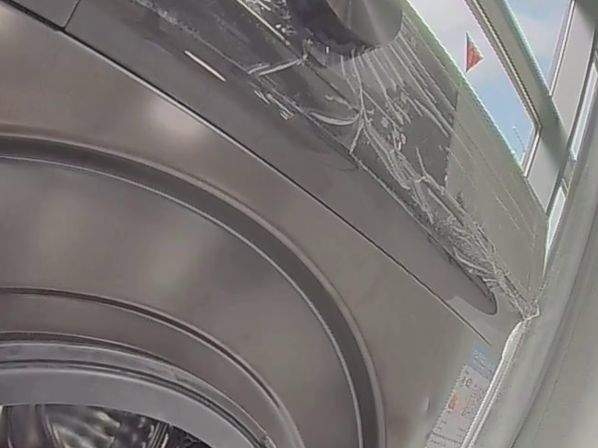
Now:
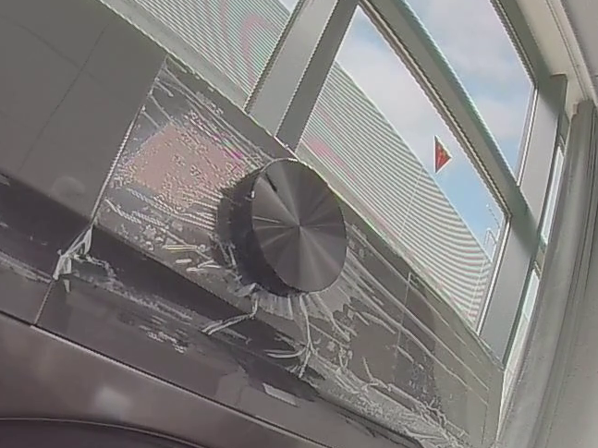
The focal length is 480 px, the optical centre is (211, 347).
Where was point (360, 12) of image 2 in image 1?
out of view
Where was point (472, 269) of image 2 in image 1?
hidden
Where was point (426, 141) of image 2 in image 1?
[458, 40]
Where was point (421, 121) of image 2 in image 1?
[454, 20]
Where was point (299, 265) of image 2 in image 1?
[356, 13]
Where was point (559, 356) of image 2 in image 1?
[582, 274]
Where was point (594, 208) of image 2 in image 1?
out of view
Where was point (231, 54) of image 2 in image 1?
out of view
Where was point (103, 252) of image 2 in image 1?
out of view
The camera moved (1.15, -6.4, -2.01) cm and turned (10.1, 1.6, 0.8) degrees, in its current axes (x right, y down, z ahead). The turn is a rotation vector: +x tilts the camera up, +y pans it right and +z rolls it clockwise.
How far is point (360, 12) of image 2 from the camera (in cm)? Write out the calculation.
Same point in image 1: out of view, so can't triangulate
Depth by eye ≈ 129.6 cm
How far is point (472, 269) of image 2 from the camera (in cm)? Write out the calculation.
Same point in image 1: hidden, so can't triangulate
Depth by eye ≈ 193.2 cm
